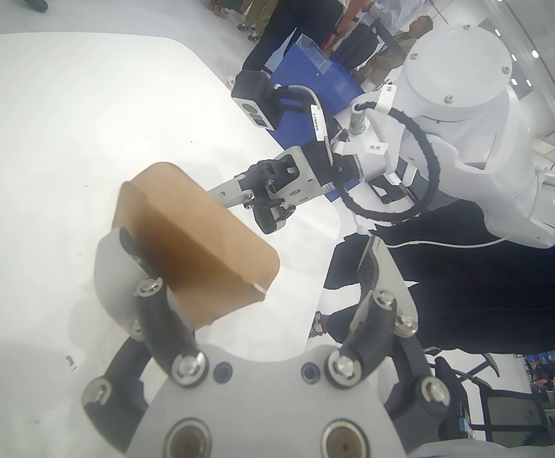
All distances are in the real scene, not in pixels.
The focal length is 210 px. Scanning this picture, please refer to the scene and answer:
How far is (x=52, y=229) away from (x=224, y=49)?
2.718m

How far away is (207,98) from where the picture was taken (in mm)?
424

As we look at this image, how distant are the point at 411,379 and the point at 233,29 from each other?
12.023 ft

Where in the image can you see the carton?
[195, 242]

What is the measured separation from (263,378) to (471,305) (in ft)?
2.157

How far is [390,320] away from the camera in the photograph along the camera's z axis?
76 millimetres

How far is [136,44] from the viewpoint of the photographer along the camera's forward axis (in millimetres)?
362

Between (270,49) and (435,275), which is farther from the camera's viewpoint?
(270,49)

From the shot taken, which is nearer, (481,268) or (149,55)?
(149,55)

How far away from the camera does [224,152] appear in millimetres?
382

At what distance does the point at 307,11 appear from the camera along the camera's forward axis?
4.285ft

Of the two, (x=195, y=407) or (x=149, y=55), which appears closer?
(x=195, y=407)

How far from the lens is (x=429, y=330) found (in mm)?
559

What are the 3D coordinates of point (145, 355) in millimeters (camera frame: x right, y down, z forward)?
(-47, 48, 75)

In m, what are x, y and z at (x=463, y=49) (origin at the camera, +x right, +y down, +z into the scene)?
(0.144, -0.132, 0.134)

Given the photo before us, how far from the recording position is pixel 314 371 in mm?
61

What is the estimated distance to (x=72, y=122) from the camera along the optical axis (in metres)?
0.236

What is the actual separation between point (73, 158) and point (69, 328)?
182 mm
